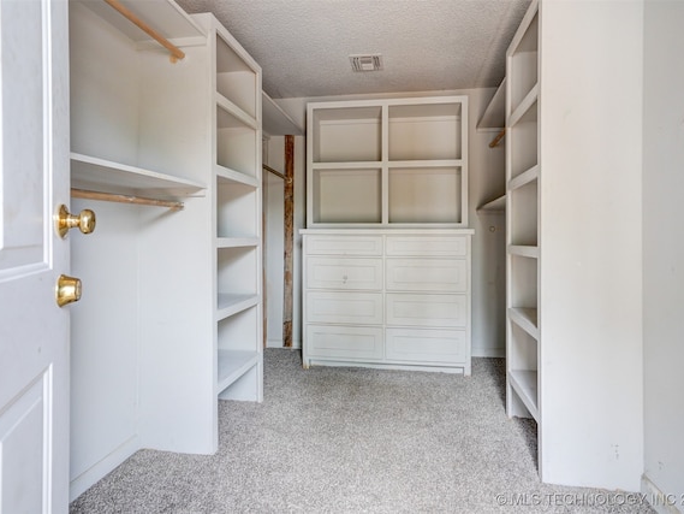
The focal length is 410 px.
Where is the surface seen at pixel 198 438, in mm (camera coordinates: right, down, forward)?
(-640, 810, 1807)

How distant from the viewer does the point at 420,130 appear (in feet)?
11.1

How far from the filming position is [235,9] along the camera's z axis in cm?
209

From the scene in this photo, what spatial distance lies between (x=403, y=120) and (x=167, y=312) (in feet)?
8.04

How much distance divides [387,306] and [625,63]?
6.25ft

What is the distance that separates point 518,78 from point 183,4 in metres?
1.76

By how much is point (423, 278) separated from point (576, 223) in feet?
4.51

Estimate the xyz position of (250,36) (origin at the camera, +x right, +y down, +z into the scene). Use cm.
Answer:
(-54, -129, 238)

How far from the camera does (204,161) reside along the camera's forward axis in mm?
1782

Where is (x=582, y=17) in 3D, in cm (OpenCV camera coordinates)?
(91, -90, 157)

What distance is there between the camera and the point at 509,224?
2.20 meters

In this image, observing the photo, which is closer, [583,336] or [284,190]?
[583,336]

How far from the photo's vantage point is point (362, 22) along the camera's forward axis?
2219mm

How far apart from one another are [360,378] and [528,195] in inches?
61.6

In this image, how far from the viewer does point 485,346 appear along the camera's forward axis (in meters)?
3.39

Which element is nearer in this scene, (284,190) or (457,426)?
(457,426)

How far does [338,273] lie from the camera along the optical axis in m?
2.98

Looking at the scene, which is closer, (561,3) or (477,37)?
(561,3)

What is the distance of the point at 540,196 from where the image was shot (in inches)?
63.9

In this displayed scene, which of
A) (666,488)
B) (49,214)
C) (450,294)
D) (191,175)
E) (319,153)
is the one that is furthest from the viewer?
(319,153)

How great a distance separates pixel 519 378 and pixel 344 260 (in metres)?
1.39

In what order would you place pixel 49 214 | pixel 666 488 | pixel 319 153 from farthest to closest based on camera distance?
pixel 319 153 → pixel 666 488 → pixel 49 214

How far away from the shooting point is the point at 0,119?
1.80ft
